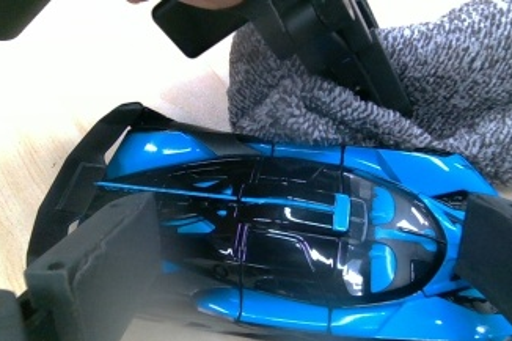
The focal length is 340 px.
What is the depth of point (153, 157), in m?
0.116
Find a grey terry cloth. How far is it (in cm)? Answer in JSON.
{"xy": [503, 66], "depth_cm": 11.2}
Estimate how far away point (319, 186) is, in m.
0.101
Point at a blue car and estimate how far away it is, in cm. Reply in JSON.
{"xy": [311, 231], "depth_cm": 9.4}
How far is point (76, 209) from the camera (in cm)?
10.5
